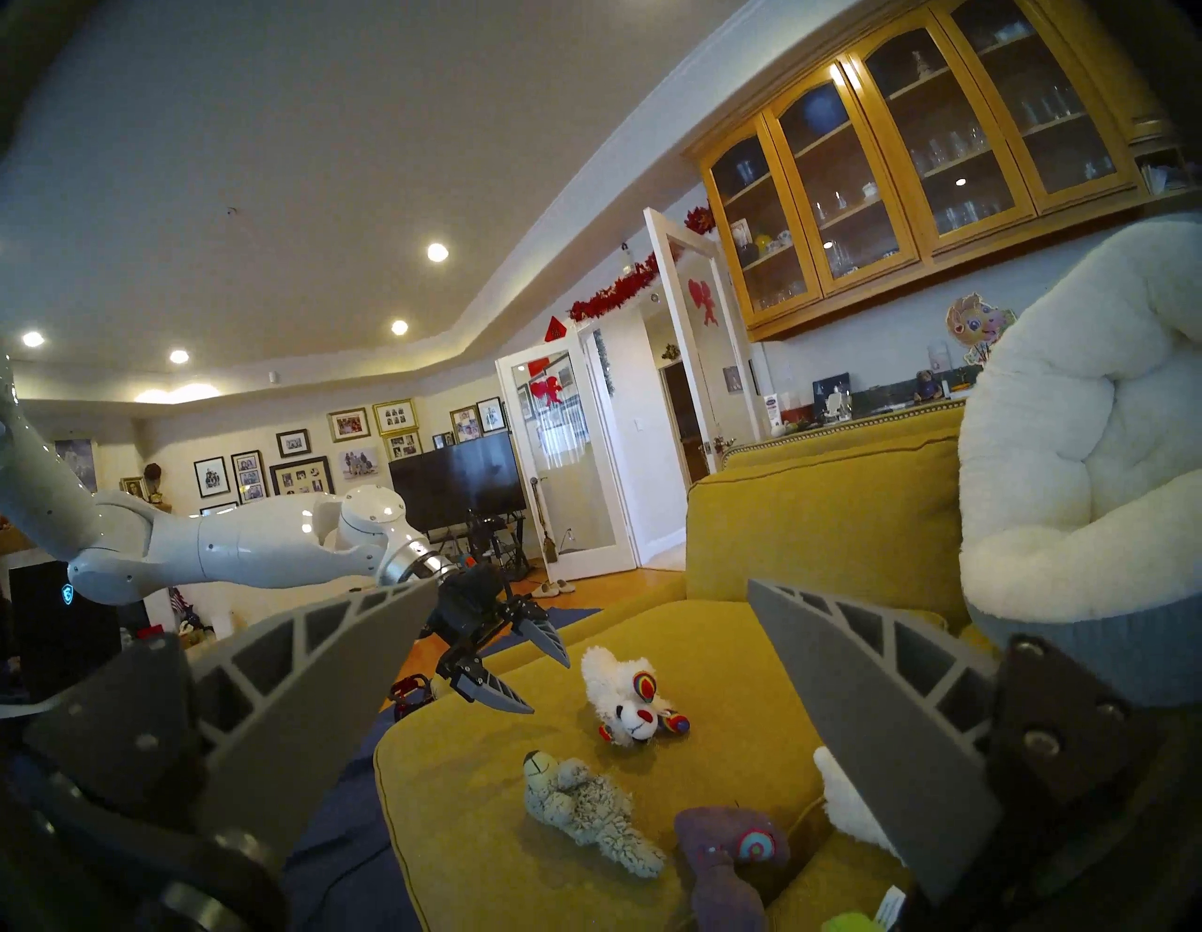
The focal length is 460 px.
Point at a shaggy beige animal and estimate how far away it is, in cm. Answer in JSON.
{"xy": [574, 801], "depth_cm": 34.5}
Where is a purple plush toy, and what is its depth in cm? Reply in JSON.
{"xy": [715, 836], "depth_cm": 30.2}
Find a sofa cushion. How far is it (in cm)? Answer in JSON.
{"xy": [481, 865], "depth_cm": 33.5}
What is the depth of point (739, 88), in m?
1.809
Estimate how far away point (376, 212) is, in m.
2.656
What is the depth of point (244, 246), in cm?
251.8
